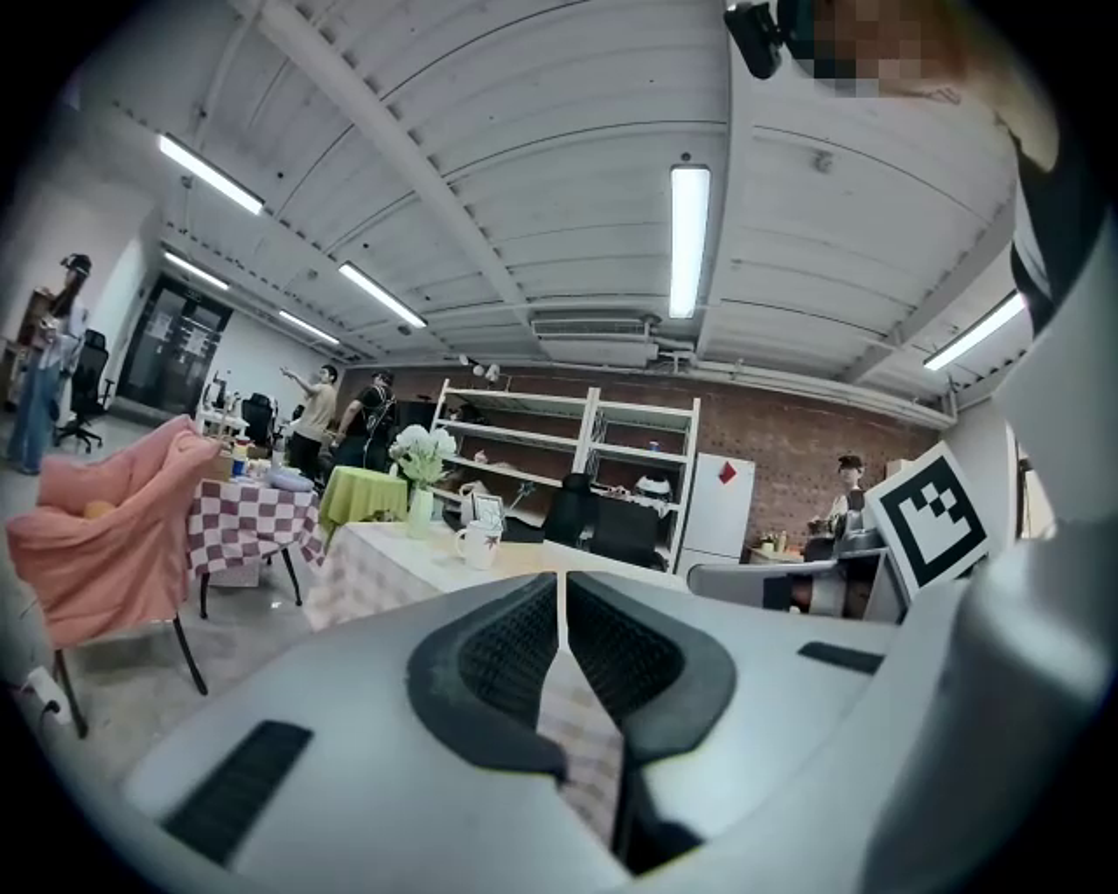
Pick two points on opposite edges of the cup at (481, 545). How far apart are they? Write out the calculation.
Real span ~ 9.3 cm
Edges: (455, 537), (497, 551)
Span in the image = sqrt((497 - 455)**2 + (551 - 537)**2) = 44 px
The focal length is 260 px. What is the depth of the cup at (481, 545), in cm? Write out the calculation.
Distance = focal length * real span / span in the image = 260 * 9.3 / 44 = 55.0 cm
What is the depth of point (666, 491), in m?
2.210
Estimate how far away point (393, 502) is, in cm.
178.4
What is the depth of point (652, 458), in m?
2.287
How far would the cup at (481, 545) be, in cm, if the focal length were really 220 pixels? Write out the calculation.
Distance = focal length * real span / span in the image = 220 * 9.3 / 44 = 46.5 cm
